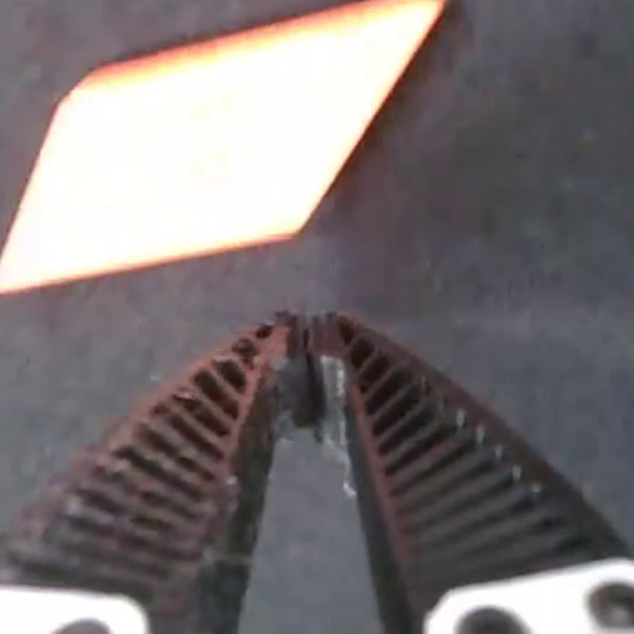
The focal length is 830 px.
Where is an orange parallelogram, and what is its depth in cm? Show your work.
Location: (217, 140)
Opposite edges: (194, 44), (245, 246)
Size in the image = sqrt((245 - 194)**2 + (246 - 44)**2) = 208 px
Real size ~ 3.1 cm
Depth = focal length * real size / size in the image = 830 * 3.1 / 208 = 12.4 cm
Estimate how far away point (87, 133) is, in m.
0.117
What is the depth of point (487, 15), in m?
0.102
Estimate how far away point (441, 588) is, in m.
0.080
